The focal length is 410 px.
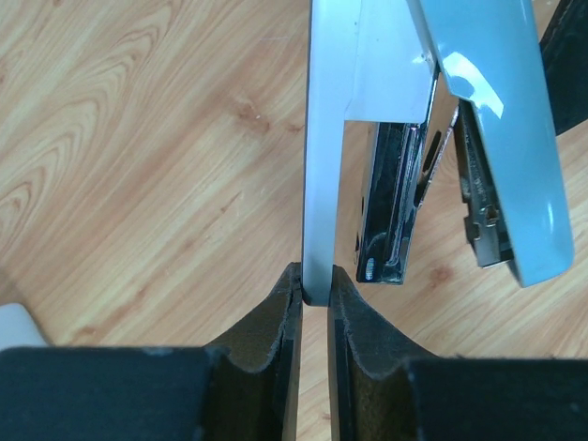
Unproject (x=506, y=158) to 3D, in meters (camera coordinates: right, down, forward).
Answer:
(0.049, -0.014, 0.091)

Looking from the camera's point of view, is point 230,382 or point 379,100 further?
point 379,100

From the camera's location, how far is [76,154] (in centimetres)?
31.7

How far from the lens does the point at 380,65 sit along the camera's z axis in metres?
0.086

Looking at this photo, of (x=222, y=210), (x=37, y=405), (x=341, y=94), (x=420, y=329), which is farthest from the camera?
(x=222, y=210)

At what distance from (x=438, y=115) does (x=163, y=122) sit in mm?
245

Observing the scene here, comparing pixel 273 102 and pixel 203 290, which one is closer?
pixel 273 102

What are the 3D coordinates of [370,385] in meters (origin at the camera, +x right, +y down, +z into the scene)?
(0.010, 0.021, 0.051)

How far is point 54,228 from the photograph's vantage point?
326mm

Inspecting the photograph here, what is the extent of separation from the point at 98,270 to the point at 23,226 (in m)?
0.072

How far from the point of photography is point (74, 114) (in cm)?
31.6

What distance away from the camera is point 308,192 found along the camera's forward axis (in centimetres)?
10.0

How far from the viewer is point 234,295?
0.981 ft

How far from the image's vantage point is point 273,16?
28.0 centimetres

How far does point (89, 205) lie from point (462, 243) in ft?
0.902

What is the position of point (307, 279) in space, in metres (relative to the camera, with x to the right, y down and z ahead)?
(0.004, 0.017, 0.115)

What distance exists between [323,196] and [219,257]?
0.211 metres

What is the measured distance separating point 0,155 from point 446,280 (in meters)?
0.351

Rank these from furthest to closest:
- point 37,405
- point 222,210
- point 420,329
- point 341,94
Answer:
point 222,210
point 420,329
point 341,94
point 37,405

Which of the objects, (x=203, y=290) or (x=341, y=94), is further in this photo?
(x=203, y=290)

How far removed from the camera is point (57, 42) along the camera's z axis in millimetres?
314

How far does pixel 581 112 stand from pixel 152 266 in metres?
0.282

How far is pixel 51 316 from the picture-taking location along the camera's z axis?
0.332m
